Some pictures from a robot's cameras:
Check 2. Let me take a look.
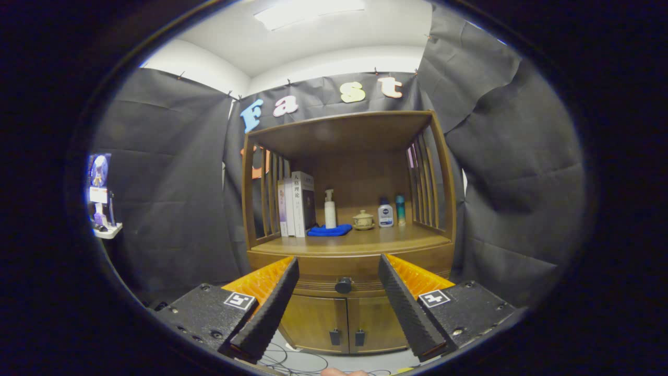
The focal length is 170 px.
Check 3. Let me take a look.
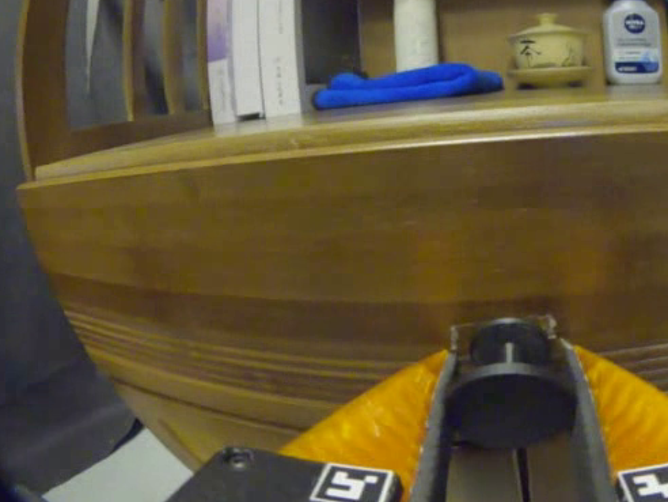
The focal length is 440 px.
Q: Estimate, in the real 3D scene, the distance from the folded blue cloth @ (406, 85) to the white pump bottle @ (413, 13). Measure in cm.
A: That's roughly 13.1 cm.
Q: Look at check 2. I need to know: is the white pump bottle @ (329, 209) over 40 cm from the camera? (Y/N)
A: Y
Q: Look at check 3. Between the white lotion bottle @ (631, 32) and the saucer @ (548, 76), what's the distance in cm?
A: Best guess: 11.3 cm.
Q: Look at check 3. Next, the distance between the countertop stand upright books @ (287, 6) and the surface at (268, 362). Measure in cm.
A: I get 30.0 cm.
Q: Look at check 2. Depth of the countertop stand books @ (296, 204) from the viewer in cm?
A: It's about 58.6 cm away.
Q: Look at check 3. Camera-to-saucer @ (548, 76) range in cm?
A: I'd say 32.0 cm.
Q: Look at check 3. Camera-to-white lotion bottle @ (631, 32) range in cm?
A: It's about 29.2 cm away.
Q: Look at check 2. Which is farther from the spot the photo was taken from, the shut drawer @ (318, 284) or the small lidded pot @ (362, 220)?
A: The small lidded pot lies farther out.
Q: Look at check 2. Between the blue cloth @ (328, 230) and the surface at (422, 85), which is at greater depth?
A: The surface at (422, 85) is deeper.
